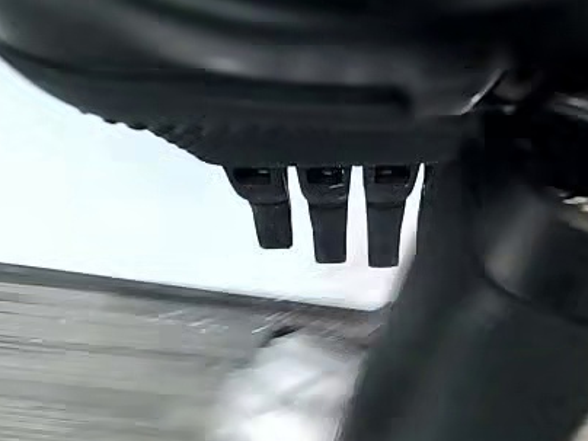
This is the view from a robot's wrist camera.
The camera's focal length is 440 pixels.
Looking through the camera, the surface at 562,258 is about 6.1 centimeters away.
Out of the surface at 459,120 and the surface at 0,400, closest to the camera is the surface at 459,120.
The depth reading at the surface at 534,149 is 6.3 centimeters.
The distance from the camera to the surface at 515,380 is 7.2 centimeters.
